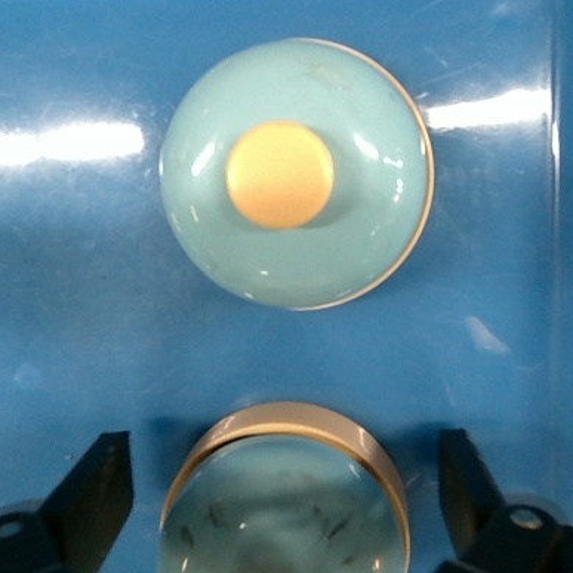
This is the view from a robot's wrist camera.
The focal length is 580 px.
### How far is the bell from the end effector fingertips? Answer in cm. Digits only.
9.3

